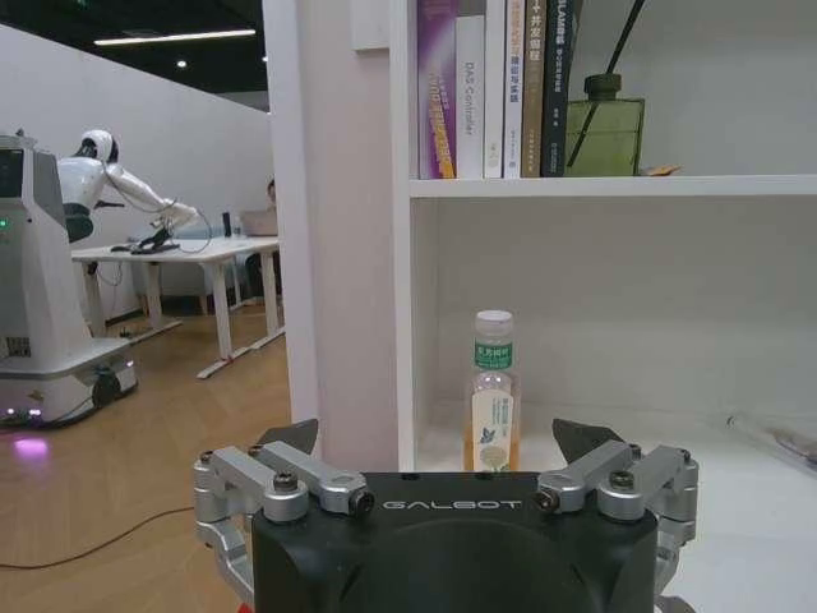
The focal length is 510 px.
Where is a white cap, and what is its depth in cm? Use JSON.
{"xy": [492, 322], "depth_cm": 53.3}
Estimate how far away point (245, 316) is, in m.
4.356
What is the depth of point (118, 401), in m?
2.680
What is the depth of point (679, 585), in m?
0.418
